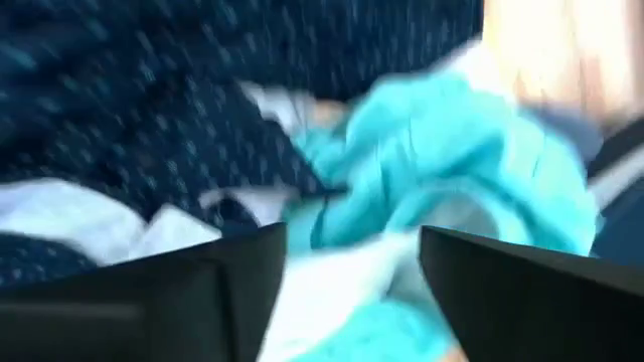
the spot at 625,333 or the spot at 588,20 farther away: The spot at 588,20
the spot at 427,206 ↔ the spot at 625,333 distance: 139 mm
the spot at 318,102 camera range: 267 mm
